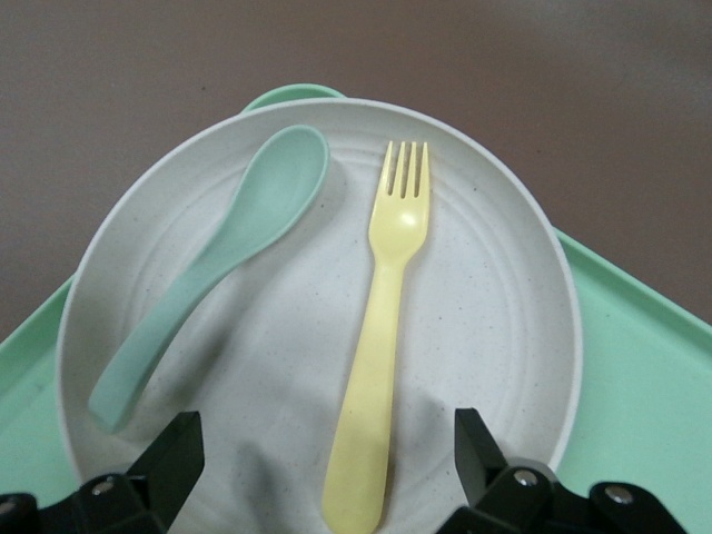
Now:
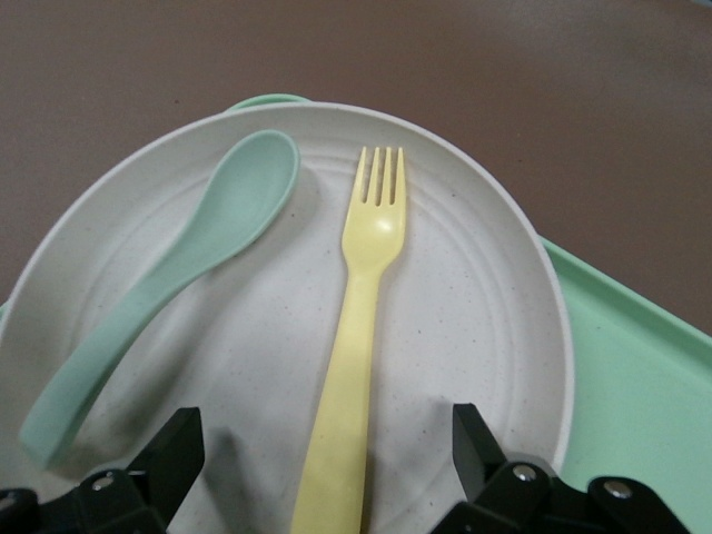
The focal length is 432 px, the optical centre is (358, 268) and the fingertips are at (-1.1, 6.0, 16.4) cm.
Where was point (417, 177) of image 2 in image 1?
[441, 171]
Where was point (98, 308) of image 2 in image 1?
[146, 292]
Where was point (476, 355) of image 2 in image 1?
[493, 341]
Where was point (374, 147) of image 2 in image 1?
[400, 141]
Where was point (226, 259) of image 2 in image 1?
[262, 249]
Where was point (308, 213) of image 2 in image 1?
[336, 203]
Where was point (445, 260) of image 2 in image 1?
[466, 251]
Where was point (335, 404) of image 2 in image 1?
[363, 383]
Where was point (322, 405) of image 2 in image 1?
[350, 383]
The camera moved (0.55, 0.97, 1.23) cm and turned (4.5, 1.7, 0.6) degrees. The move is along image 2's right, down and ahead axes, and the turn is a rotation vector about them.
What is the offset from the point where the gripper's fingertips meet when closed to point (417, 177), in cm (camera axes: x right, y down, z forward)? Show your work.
Same point in image 1: (441, 171)
Lens distortion: small
With the camera's turn undone = (441, 171) rotated by (-4.5, -1.7, -0.6) degrees = (426, 206)
Parallax in y = 206 - 177 = 29 px
Pixels from centre = 206 - 268 = -62 px
Depth = (focal length × move down - pixels from centre × move ahead) / parallax = (432 × 0.97 - (-62) × 1.23) / 29 = (419.04 - (-76.26)) / 29 = 495.3 / 29 = 17.1 cm
Right of the camera = (x - centre x) × depth / focal length = (417 - 358) × 17.1 / 432 = 2.3 cm
Down from the camera = (y - centre y) × depth / focal length = (177 - 268) × 17.1 / 432 = -3.6 cm
From the fingertips = (right, down, depth) - fingertips = (2.3, -3.6, 17.1) - (-1.1, 6.0, 16.4) = (3.4, -9.6, 0.7) cm
Would the fingertips close on that exact spot? no
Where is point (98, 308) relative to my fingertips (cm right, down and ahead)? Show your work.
Same point in image 1: (146, 292)
Lens distortion: small
With the camera's turn undone = (146, 292) rotated by (-4.5, -1.7, -0.6) degrees = (129, 329)
Parallax in x = 129 - 98 = 31 px
Pixels from centre = 129 - 358 = -229 px
Depth = (focal length × move right - pixels from centre × move ahead) / parallax = (432 × 0.55 - (-229) × 1.23) / 31 = (237.6 - (-281.67)) / 31 = 519.27 / 31 = 16.8 cm
Right of the camera = (x - centre x) × depth / focal length = (98 - 358) × 16.8 / 432 = -10.1 cm
Down from the camera = (y - centre y) × depth / focal length = (308 - 268) × 16.8 / 432 = 1.6 cm
From the fingertips = (right, down, depth) - fingertips = (-10.1, 1.6, 16.8) - (-1.1, 6.0, 16.4) = (-9.0, -4.4, 0.4) cm
Would the fingertips close on that exact spot? no
